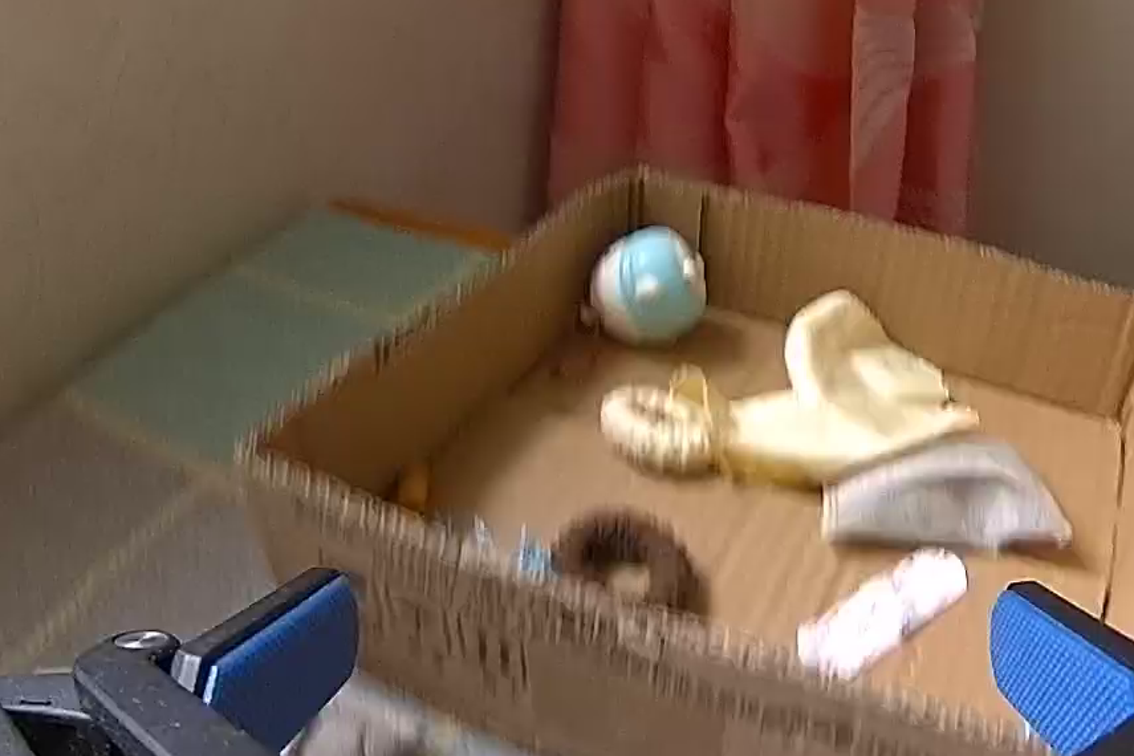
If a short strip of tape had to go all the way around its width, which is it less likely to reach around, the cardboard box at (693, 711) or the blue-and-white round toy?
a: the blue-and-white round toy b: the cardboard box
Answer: b
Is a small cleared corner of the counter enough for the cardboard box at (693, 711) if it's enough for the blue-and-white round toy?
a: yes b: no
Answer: b
